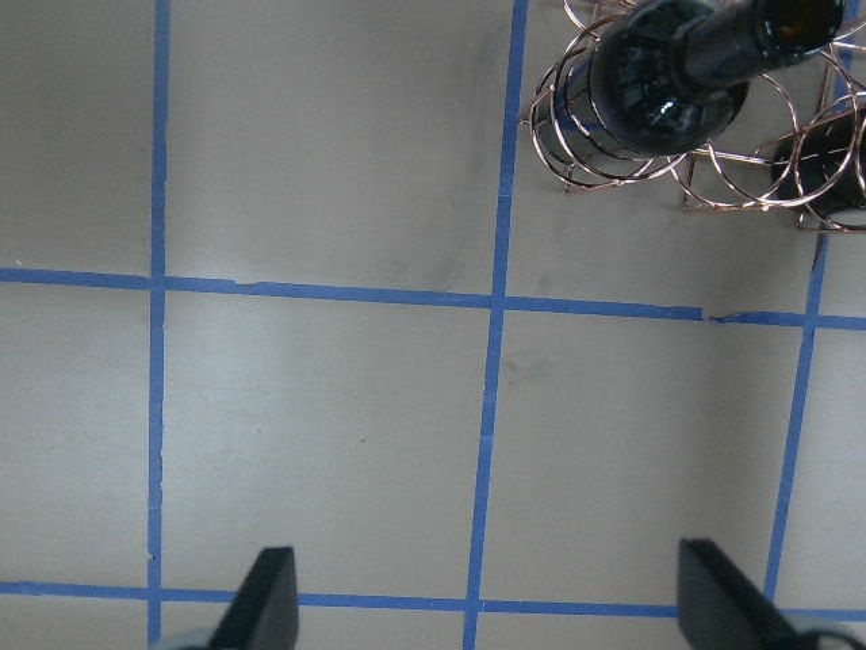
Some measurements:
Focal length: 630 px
Q: Side of the bottle near (659, 87) with respect to the end effector: left or right?
A: Right
Q: Determine the axial distance between the fingertips and the bottle near (659, 87).
A: 11.3 centimetres
